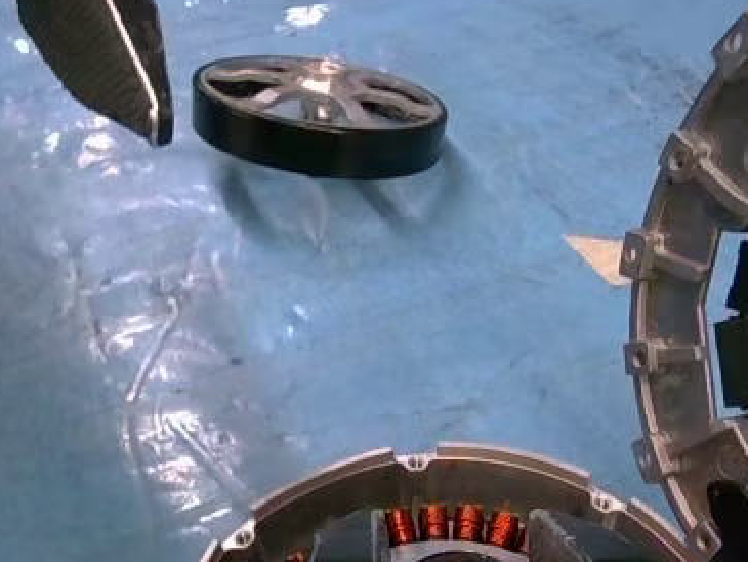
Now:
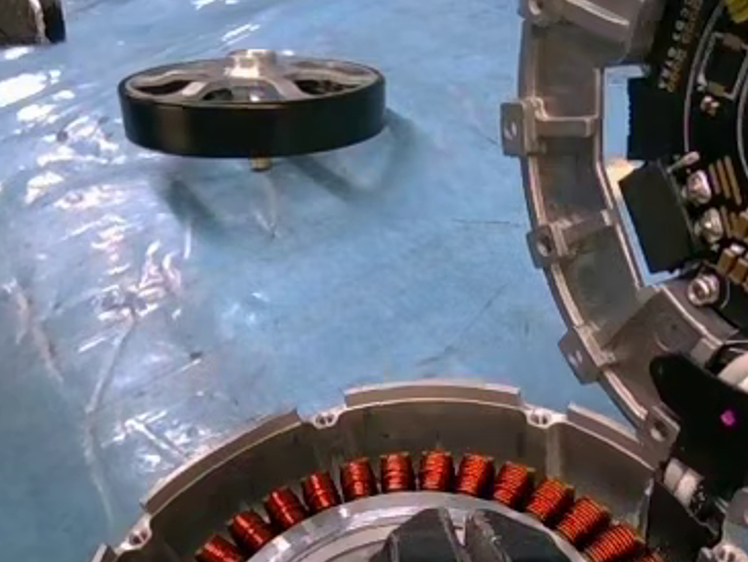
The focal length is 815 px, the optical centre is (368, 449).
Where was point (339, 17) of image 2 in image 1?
[408, 32]
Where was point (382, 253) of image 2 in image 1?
[430, 292]
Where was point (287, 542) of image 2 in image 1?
out of view
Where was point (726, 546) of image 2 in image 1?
out of view
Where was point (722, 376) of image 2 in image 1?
out of view
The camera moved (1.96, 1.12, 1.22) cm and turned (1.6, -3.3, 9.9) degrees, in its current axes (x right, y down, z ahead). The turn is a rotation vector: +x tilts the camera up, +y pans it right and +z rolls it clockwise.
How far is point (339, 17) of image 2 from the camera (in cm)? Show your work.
In image 1: (408, 32)
Lens distortion: small
With the camera's turn undone = (408, 32) rotated by (-1.6, 3.3, -9.9) degrees = (384, 55)
Parallax in x = 384 - 339 = 45 px
Pixels from centre = 384 - 368 = 16 px
Depth = (focal length * move right - pixels from centre * move ahead) / parallax = (815 * 1.96 - 16 * 1.22) / 45 = (1597.4 - 19.52) / 45 = 1577.88 / 45 = 35.1 cm
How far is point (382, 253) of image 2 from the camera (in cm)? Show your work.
In image 1: (430, 292)
Lens distortion: small
With the camera's turn undone = (430, 292) rotated by (-1.6, 3.3, -9.9) degrees = (451, 302)
Parallax in x = 451 - 382 = 69 px
Pixels from centre = 451 - 368 = 83 px
Depth = (focal length * move right - pixels from centre * move ahead) / parallax = (815 * 1.96 - 83 * 1.22) / 69 = (1597.4 - 101.26) / 69 = 1496.14 / 69 = 21.7 cm
